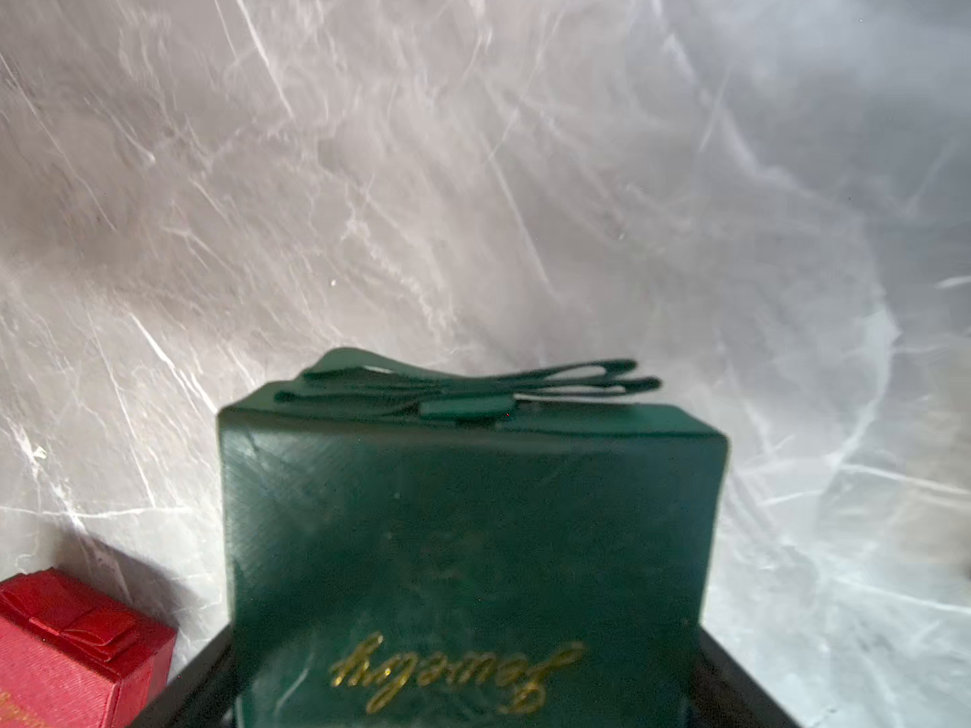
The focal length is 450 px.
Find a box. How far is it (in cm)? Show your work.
Position in the image: (471, 527)
Edge pixels: (229, 569), (706, 569)
Size in pixels = 706 - 229 = 477 px
Actual size: about 8.0 cm
Distance = focal length * actual size / size in pixels = 450 * 8.0 / 477 = 7.5 cm
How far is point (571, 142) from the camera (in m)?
0.166
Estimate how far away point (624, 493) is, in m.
0.073
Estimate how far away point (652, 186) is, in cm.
16.3
